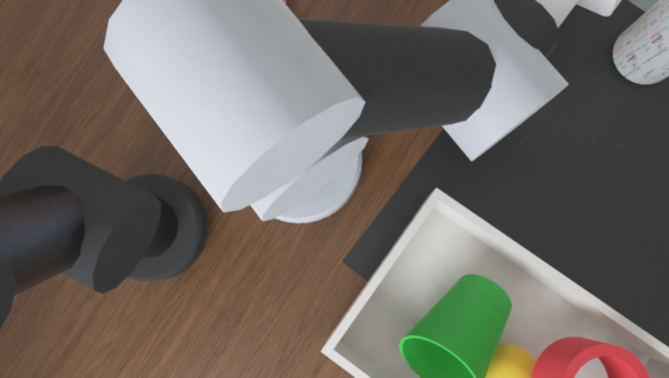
> Tell which is farther away: pixel (434, 230) or the cup at (459, 331).
(1) pixel (434, 230)
(2) the cup at (459, 331)
(1) pixel (434, 230)
> Please identify which of pixel (286, 53) and pixel (192, 213) is nearest the camera.
(1) pixel (286, 53)
(2) pixel (192, 213)
(1) pixel (286, 53)
> which is nearer, pixel (100, 13) or pixel (405, 50)
(1) pixel (100, 13)
(2) pixel (405, 50)
(2) pixel (405, 50)
